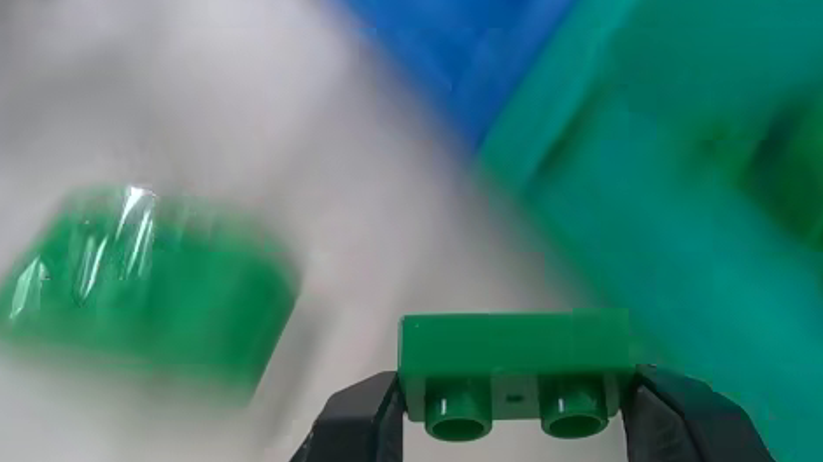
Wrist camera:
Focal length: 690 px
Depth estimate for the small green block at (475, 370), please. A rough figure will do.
approximately 93 mm
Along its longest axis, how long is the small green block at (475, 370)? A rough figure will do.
approximately 32 mm
